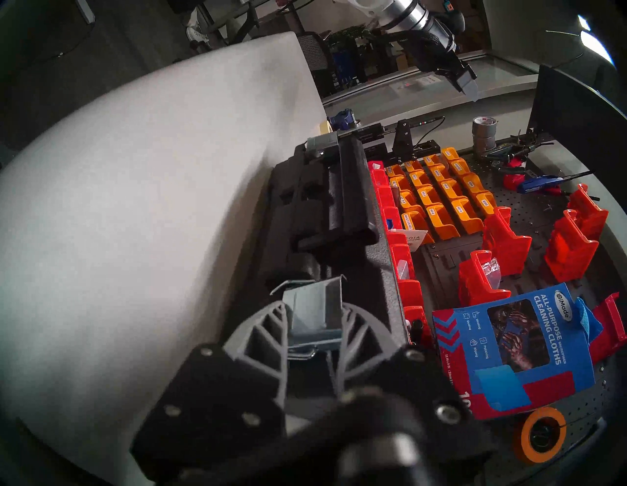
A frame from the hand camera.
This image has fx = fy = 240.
Input: Check if the spot at 386,138 is closer to camera than the spot at 429,334. (Y/N)
Output: N
Input: Measure how far the spot at 330,248 and the spot at 374,144 are from each other.
Output: roughly 36.9in
Input: The spot at 374,144 closer than 30in to the lens? (Y/N)
Output: N
Input: What's the depth to the spot at 489,182?
Output: roughly 30.4in
Input: Estimate the real-world distance between the spot at 489,182 and the spot at 330,88.
Output: roughly 97.1in
Input: what is distance of the spot at 330,88 to the camera
Output: roughly 103.5in
Input: What distance is the spot at 330,248 from the camera at?
Output: roughly 6.4in
